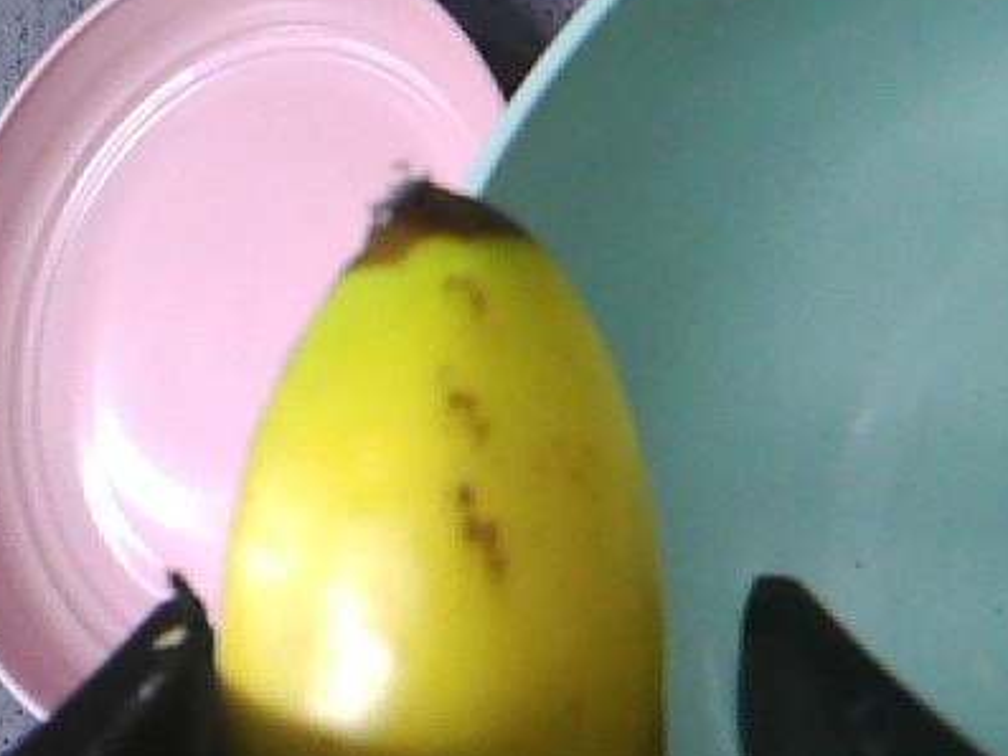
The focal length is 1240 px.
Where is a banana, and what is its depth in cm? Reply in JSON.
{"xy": [440, 632], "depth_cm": 9.2}
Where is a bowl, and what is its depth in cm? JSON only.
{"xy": [887, 161], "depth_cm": 20.3}
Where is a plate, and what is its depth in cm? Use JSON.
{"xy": [171, 194], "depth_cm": 34.6}
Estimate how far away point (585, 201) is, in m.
0.199
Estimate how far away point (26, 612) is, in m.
0.333
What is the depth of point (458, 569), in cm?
9.3
